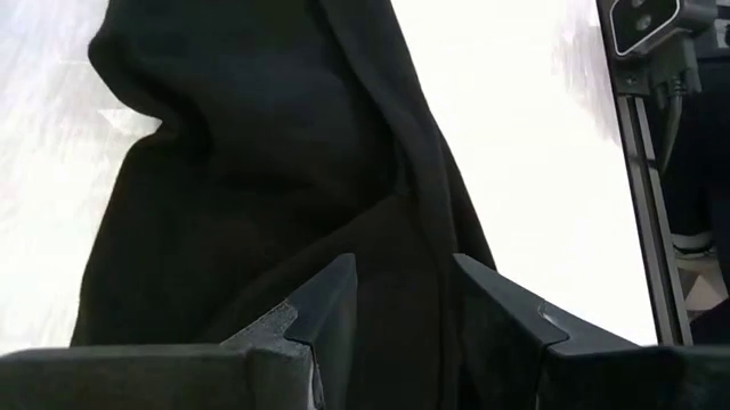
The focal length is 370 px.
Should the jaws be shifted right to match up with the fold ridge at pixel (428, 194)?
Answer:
yes
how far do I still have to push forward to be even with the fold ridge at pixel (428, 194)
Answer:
~8.7 centimeters
